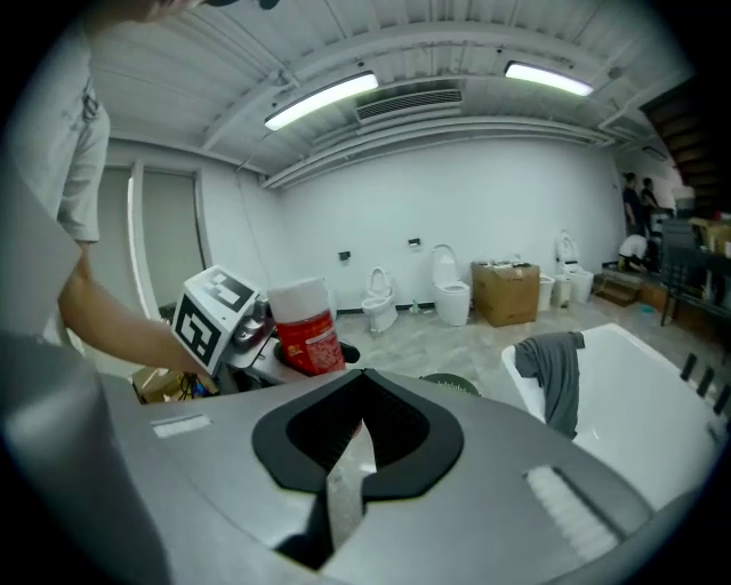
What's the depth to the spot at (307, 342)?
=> 0.5 ft
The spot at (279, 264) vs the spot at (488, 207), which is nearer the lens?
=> The spot at (488, 207)
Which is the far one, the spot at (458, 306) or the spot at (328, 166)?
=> The spot at (328, 166)
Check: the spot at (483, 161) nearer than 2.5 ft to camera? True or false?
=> False
